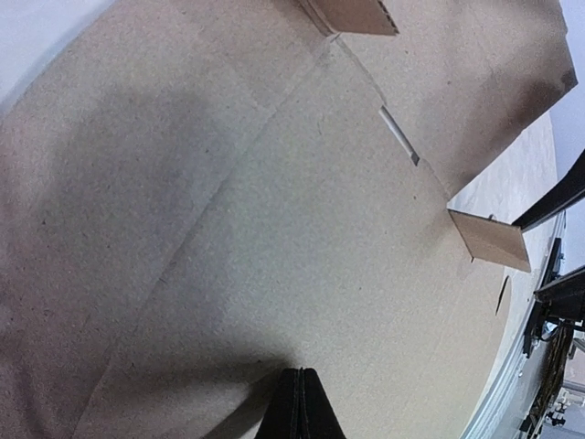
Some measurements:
**Guess how far the spot at pixel (419, 285) is from the lens. Answer in centimetres. Format: JSON**
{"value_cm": 13.4}

**From where the camera is, is the spot at pixel (58, 97) the more distant one compared to the spot at pixel (346, 344)? Format: JSON**
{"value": false}

**How far is the spot at pixel (93, 309) located from the spot at pixel (361, 305) (centimetres)? Format: JSON**
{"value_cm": 8.7}

**What is the distance between the camera and the spot at pixel (93, 309) (centimetres)? Format: JSON**
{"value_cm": 6.0}

**Who is nearer to the camera, the spot at pixel (361, 305) or the spot at pixel (133, 208)? Format: JSON**
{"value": "spot at pixel (133, 208)"}

**Quick one: depth of the spot at pixel (164, 313) (centimetres)? Format: JSON**
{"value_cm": 7.1}

**What's the as-the-crow-flies distance from the spot at pixel (58, 97) to the spot at pixel (164, 313) (centimetres)? Format: JSON**
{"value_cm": 5.5}

